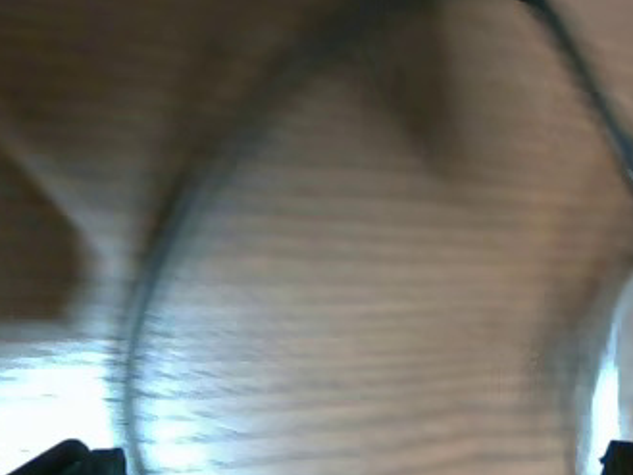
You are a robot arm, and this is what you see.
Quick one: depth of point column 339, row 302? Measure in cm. 14.0 centimeters
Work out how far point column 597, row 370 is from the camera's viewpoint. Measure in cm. 18.3 centimeters
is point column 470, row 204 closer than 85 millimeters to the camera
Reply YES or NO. NO
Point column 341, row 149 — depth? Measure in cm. 13.0 centimeters
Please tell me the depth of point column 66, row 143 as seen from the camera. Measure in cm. 11.0 centimeters
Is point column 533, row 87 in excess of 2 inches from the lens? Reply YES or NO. YES
